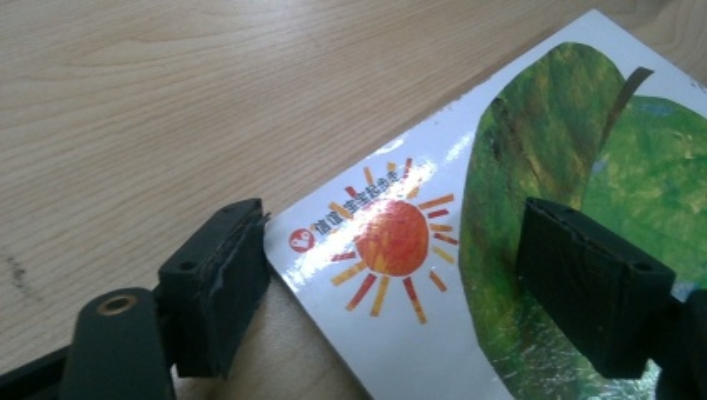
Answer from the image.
I want to know how far pixel 20,112 is from pixel 366,204. (Unit: millimeters)
115
hey which is further back, pixel 674,164 or pixel 366,204
pixel 674,164
What's the 3D distance pixel 229,255 to pixel 674,164, in millimeters?
157
Which of the two, pixel 20,112 or pixel 337,40, is further from the camera?
pixel 337,40
distance from camera to pixel 677,249, in millimeters?
112
